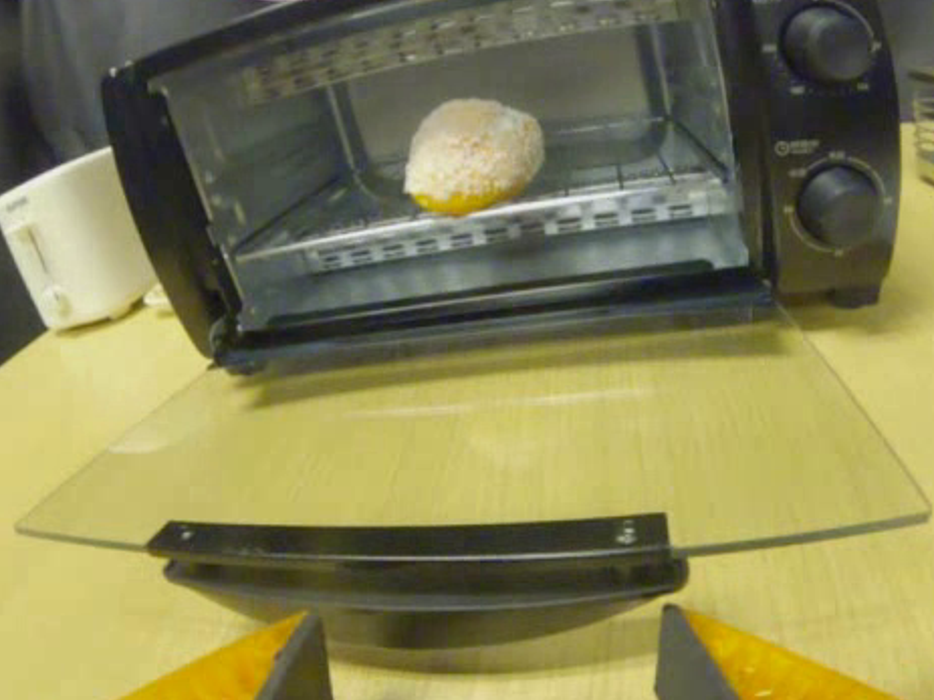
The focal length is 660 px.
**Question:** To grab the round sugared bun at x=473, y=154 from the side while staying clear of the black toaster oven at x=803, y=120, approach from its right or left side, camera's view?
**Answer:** Left

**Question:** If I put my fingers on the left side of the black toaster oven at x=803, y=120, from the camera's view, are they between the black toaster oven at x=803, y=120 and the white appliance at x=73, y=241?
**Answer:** Yes

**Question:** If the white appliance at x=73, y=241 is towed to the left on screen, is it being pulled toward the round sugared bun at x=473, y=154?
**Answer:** No

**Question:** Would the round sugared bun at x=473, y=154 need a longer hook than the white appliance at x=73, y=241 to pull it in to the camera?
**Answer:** No

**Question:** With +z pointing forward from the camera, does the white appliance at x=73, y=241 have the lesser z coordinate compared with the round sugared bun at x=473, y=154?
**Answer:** No

